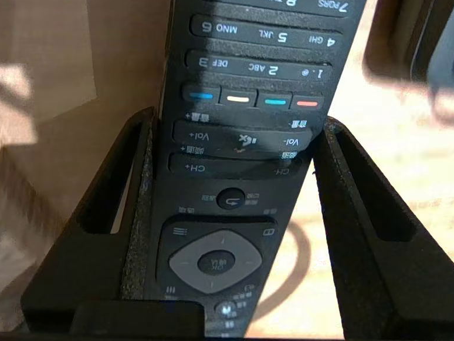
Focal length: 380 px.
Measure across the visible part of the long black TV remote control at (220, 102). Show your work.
True size ≈ 4.5 cm
Endpoints: (164, 85), (319, 133)
Apparent size = √((319 − 164)² + (133 − 85)²) = 162 px
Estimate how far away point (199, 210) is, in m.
0.114
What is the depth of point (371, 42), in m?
0.168
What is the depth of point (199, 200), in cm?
11.2
